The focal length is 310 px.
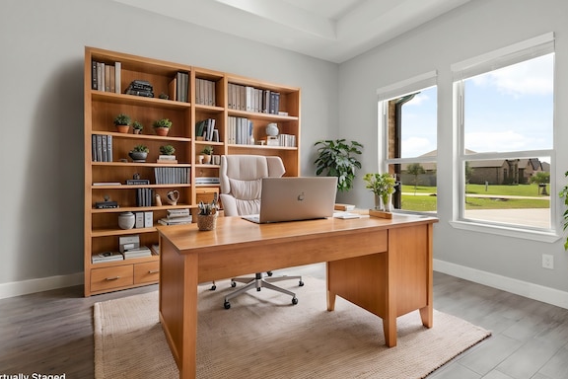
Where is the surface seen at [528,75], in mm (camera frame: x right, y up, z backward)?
(2140, 998, -2684)

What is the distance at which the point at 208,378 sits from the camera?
1560mm

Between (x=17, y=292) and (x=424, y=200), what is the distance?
4.07m

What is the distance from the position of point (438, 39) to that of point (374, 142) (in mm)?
1362

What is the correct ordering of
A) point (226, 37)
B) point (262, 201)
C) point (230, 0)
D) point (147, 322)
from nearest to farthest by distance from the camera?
point (262, 201), point (147, 322), point (230, 0), point (226, 37)

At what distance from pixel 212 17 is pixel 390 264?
10.0ft

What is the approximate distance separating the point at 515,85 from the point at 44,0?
4.26 meters

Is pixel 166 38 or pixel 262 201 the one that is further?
pixel 166 38

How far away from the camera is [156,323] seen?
2.14 meters

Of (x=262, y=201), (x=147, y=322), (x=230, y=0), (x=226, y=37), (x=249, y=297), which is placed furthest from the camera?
(x=226, y=37)

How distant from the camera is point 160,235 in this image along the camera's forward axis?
1.83 meters

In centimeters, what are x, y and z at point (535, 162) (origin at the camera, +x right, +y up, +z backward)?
(218, 23, -265)

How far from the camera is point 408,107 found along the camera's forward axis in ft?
12.7

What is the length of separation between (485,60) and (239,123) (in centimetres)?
255

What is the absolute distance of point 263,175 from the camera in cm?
279

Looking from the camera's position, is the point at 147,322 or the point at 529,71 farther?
the point at 529,71

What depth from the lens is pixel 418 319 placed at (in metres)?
2.16

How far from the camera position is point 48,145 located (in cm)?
282

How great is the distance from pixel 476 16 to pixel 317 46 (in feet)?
5.95

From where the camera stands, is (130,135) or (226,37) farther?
(226,37)

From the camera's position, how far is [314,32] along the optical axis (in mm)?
3671

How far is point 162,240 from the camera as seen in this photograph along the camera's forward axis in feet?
6.17

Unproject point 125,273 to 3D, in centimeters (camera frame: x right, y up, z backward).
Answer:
(-141, -75, -282)
